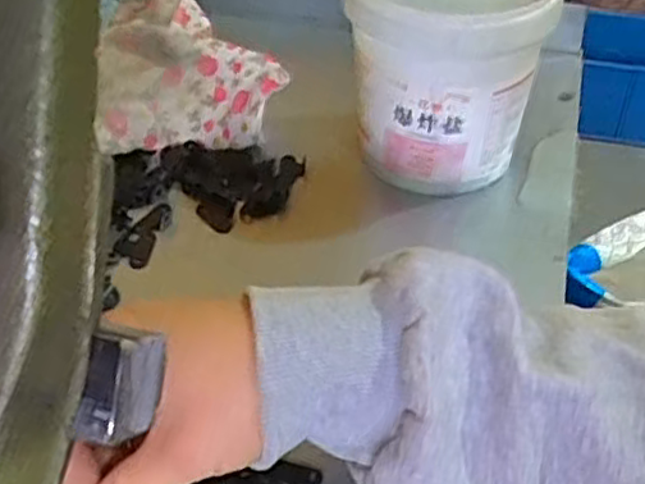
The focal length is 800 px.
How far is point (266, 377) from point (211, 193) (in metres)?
0.24

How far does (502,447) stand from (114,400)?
0.590 feet

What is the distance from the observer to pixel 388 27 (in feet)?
1.42

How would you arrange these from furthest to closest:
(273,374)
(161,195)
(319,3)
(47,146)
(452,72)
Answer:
(319,3) > (161,195) > (452,72) > (273,374) > (47,146)

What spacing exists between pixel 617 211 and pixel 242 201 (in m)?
1.73

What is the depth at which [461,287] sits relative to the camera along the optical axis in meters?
0.30

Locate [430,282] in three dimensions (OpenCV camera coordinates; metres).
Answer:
(0.040, 0.015, 0.295)

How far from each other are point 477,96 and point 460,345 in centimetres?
19.9

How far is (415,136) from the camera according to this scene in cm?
47.8

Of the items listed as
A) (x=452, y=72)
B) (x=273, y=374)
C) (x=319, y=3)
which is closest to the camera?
(x=273, y=374)

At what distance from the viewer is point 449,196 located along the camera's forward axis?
504 mm

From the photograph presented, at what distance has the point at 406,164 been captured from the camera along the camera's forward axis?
0.50 meters

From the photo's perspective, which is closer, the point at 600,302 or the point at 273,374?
the point at 273,374

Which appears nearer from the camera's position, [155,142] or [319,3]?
[155,142]

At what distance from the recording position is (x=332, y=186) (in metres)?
0.52

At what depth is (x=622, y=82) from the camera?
1.86 metres

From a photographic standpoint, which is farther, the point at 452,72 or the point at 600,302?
the point at 600,302

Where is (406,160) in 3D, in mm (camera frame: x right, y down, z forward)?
(52, -50, 494)

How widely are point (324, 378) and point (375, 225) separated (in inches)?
8.58

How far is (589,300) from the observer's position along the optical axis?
0.71m

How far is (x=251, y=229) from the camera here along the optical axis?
1.587 feet

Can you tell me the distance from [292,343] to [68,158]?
0.510 feet

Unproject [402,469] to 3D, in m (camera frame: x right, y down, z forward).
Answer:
(0.028, 0.081, 0.279)
